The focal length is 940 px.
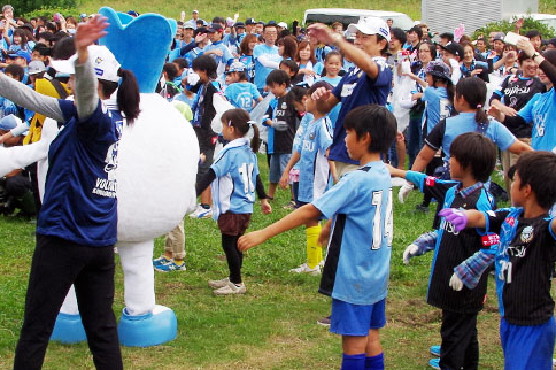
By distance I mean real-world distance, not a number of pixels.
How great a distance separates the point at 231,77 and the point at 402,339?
546cm

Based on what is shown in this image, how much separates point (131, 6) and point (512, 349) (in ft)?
121

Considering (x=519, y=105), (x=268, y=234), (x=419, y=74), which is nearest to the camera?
(x=268, y=234)

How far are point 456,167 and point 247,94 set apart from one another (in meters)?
5.37

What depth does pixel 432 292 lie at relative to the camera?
16.6 ft

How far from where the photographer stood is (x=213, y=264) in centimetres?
776

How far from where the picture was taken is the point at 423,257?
8.27 metres

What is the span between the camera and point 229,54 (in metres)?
14.5

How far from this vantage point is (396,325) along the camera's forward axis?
258 inches

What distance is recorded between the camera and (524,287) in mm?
4263

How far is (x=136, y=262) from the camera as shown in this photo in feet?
18.9

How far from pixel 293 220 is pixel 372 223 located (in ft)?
1.48

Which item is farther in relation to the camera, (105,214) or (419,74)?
(419,74)

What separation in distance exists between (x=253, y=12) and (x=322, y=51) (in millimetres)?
25192

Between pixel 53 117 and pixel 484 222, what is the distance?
2128 mm

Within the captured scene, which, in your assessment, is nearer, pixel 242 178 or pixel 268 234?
pixel 268 234

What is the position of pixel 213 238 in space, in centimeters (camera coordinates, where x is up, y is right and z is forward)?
(-48, -60, 858)

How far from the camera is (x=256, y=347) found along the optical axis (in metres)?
6.00

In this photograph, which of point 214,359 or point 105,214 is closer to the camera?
point 105,214

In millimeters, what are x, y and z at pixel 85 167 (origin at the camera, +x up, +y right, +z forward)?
(85, -904, 4374)

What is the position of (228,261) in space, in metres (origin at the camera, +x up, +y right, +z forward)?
(-0.61, -0.40, 7.52)

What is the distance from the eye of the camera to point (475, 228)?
15.7ft

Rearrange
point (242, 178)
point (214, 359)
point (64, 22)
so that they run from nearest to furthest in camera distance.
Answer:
point (214, 359)
point (242, 178)
point (64, 22)
